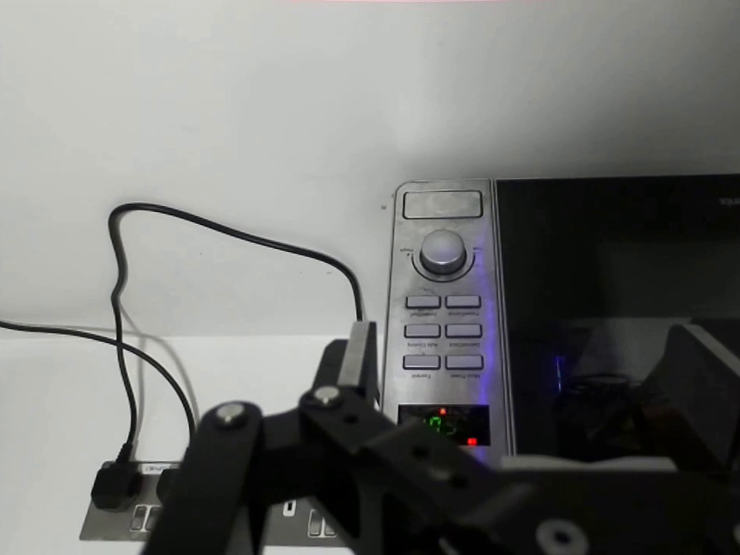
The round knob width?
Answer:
Looks like 30 millimeters.
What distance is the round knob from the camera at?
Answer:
Roughly 365 millimeters.
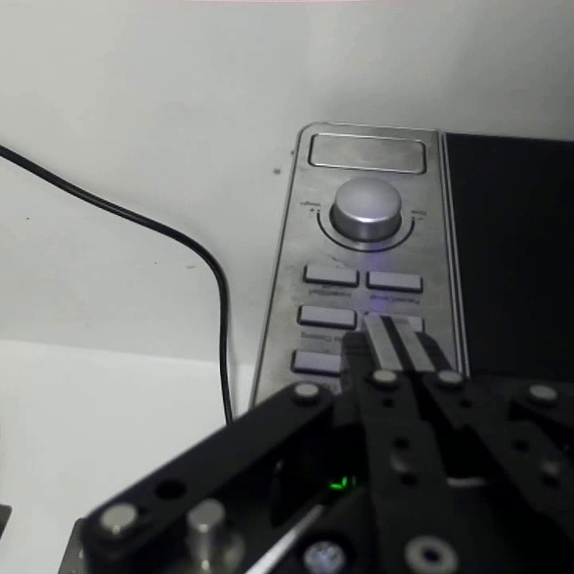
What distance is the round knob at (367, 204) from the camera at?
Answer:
Roughly 246 millimeters.
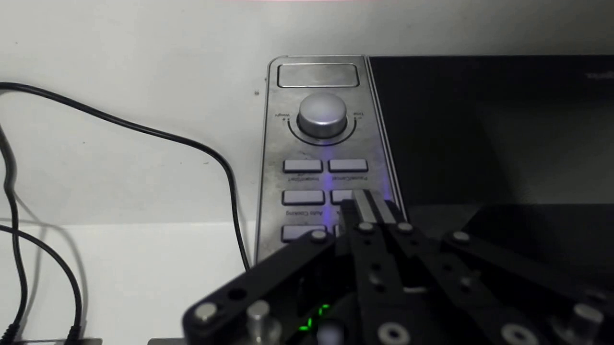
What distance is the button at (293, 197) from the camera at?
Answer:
Roughly 181 millimeters.
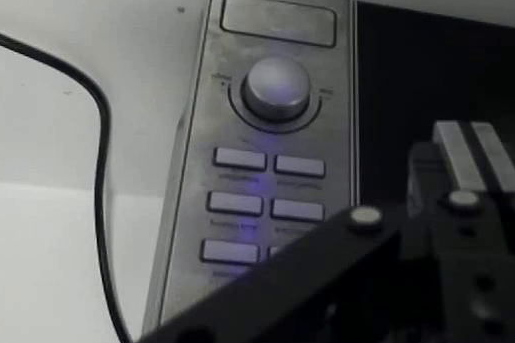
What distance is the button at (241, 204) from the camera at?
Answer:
Roughly 289 millimeters.
